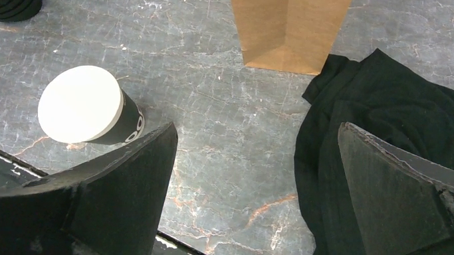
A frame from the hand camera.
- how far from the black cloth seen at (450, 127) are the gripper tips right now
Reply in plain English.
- From the end effector fingertips to the black cloth seen at (450, 127) it is 29.7 centimetres.
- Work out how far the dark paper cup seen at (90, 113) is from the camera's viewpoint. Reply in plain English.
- Relative to the camera, the dark paper cup seen at (90, 113) sits at a depth of 30.9 centimetres.
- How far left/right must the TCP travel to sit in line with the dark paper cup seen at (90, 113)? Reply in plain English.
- I need to move sideways to line up with the dark paper cup seen at (90, 113), and the move is 18.2 centimetres to the left.
